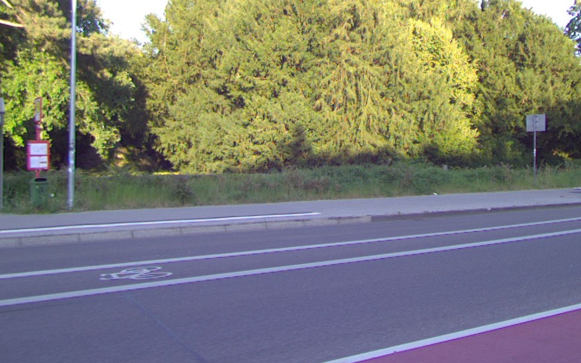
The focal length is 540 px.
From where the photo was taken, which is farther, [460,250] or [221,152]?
[221,152]

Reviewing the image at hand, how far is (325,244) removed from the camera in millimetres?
9395

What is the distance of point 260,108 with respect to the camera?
3794 centimetres

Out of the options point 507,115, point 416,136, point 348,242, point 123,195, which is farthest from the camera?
point 507,115

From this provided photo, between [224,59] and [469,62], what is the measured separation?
21.4 m

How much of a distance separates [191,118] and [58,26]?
709 inches

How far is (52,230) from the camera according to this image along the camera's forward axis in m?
10.4

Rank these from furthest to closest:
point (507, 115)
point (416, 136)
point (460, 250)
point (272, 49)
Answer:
point (507, 115) > point (416, 136) > point (272, 49) > point (460, 250)

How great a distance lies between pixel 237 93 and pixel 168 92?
903 cm

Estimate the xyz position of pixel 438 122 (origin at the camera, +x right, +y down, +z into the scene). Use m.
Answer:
(11.15, -4.26, 40.62)

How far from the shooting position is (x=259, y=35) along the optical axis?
1492 inches

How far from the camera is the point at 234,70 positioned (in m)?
40.4

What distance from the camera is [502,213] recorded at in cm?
1472

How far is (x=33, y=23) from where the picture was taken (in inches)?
1073

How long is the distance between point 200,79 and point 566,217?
38.0m

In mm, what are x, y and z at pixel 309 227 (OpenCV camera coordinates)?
(413, 945, 11912)

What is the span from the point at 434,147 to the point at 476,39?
13.5 m

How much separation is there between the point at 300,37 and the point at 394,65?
748 centimetres

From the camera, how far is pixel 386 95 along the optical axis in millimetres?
41476

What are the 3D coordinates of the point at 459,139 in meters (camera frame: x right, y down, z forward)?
(12.64, -3.01, 40.31)

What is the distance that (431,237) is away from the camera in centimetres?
1014

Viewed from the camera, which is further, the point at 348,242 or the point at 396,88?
the point at 396,88
